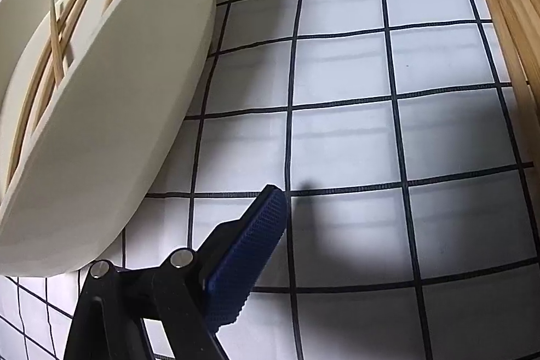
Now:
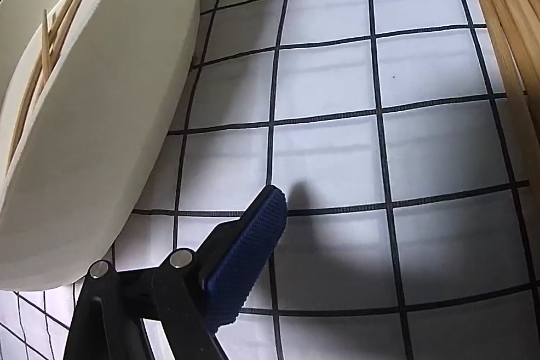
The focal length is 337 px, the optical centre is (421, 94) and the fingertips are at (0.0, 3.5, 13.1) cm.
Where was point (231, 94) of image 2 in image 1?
[248, 81]
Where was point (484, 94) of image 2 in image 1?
[491, 82]
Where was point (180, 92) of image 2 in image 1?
[197, 80]
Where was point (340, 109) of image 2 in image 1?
[356, 95]
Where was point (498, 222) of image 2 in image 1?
[506, 200]
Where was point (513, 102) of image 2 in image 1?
[517, 91]
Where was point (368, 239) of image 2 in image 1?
[384, 216]
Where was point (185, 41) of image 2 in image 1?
[205, 29]
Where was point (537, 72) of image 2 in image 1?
[539, 65]
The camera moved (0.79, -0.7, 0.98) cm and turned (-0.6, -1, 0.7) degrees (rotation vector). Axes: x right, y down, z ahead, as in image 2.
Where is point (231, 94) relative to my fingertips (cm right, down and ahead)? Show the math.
In image 1: (248, 81)
Lens distortion: too large to triangulate
Depth by eye: about 14.1 cm
Right of the camera: about -8.9 cm
Down from the camera: about 0.0 cm
From the fingertips = (right, down, depth) - fingertips = (-8.9, 0.0, 14.1) - (0.0, 3.5, 13.1) = (-8.9, -3.5, 1.0) cm
Between the fingers? no
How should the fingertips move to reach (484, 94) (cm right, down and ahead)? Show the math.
In image 1: (491, 82)
Lens distortion: small
Without the rotation = (491, 82) rotated by (0.6, 1, -0.7) degrees = (497, 78)
Disparity in y = 78 - 94 = -16 px
Pixels from centre = 78 - 94 = -16 px
Depth = (focal length * move down - pixels from centre * move ahead) / disparity = (337 * (-0.7) - (-16) * 0.98) / (-16) = (-235.9 - (-15.68)) / (-16) = -220.22 / (-16) = 13.8 cm
Right of the camera = (x - centre x) * depth / focal length = (484 - 421) * 13.8 / 337 = 2.6 cm
Down from the camera = (y - centre y) * depth / focal length = (94 - 94) * 13.8 / 337 = 0.0 cm
From the fingertips = (right, down, depth) - fingertips = (2.6, 0.0, 13.8) - (0.0, 3.5, 13.1) = (2.6, -3.5, 0.7) cm
Between the fingers? no
